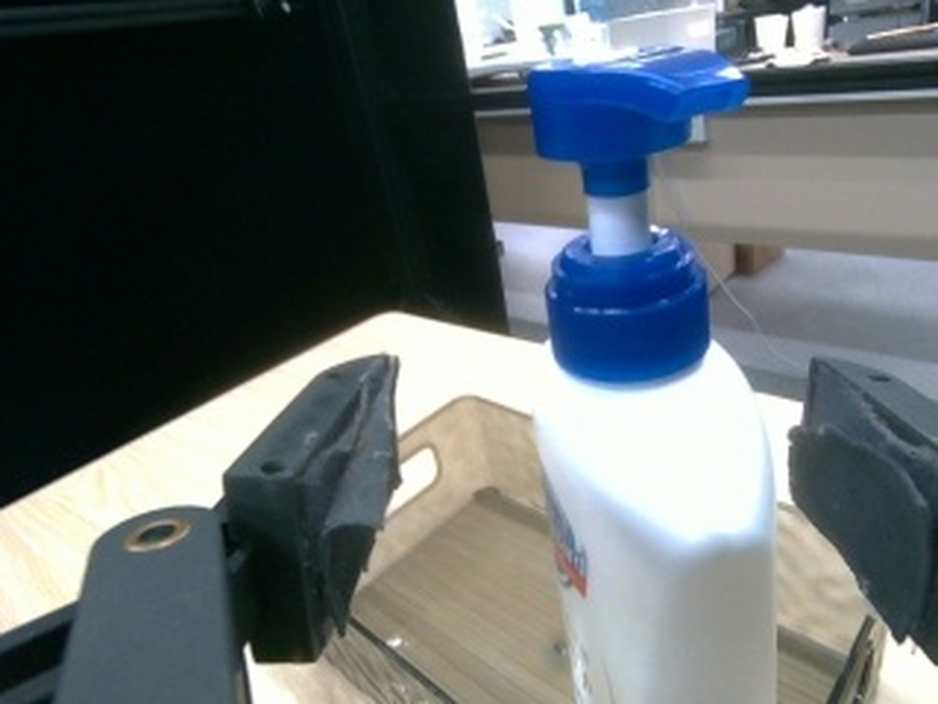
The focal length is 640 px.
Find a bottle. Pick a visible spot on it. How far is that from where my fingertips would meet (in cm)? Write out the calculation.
Where the fingertips would meet: pixel (589, 389), depth ≈ 11.2 cm
Bottle: pixel (649, 429), depth ≈ 13.1 cm
Forward = object depth - fingertip depth = 13.1 - 11.2 = 1.9 cm
Right of the fingertips ≈ 1.4 cm
Down from the fingertips ≈ 0.9 cm
Distance = √(forward² + right² + down²) = √(1.9² + 1.4² + 0.9²) = 2.5 cm
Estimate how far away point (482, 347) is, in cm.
64.1
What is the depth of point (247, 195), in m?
1.333
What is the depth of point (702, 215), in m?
1.705
